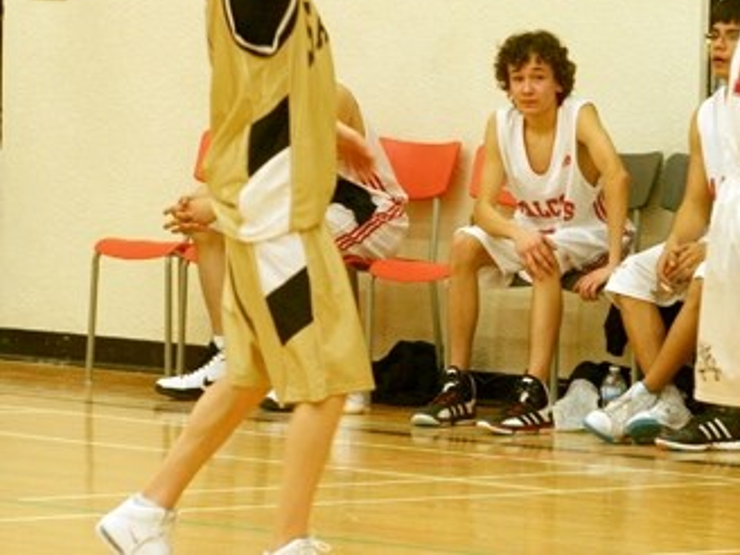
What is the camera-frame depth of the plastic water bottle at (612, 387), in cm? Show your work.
Edge pixels: (620, 365), (604, 406)
True size across the view ≈ 15.1 cm
Size in pixels = sqrt((620 - 604)^2 + (406 - 365)^2) = 44 px
Focal length ≈ 4260 px
Depth = focal length * true size / size in pixels = 4260 * 15.1 / 44 = 1462.0 cm
